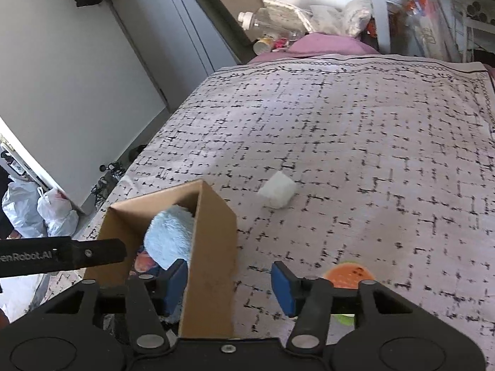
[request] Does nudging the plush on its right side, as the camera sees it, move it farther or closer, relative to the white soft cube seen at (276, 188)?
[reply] Farther
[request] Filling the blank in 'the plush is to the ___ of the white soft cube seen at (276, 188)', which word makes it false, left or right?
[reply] Right
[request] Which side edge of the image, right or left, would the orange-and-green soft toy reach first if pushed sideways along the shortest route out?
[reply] Right
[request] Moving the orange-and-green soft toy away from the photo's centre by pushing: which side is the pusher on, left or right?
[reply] Left
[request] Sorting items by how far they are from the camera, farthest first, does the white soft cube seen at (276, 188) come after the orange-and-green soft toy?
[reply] No
